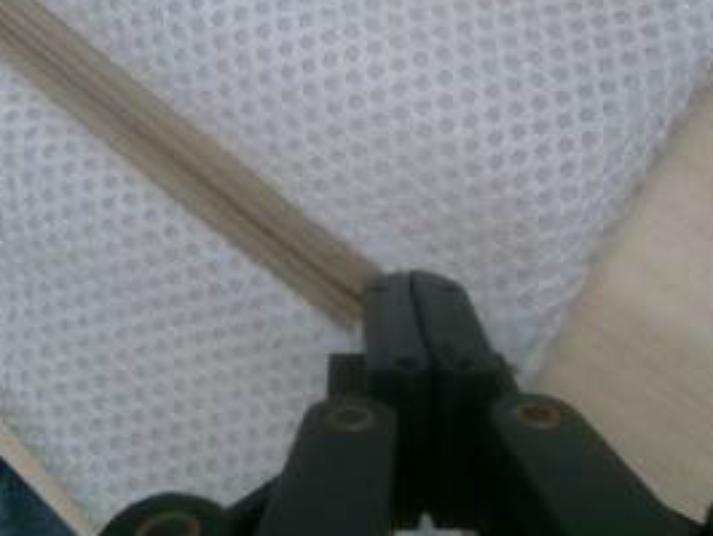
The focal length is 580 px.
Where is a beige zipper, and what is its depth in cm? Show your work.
Position in the image: (213, 183)
Opposite edges: (120, 152), (160, 101)
Apparent span = √((160 - 120)² + (152 - 101)²) = 65 px
Actual span ≈ 1.3 cm
Distance from the camera = focal length × actual span / apparent span = 580 × 1.3 / 65 = 11.6 cm
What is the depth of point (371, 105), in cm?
10.8
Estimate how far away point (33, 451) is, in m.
0.121
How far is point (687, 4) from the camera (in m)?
0.098
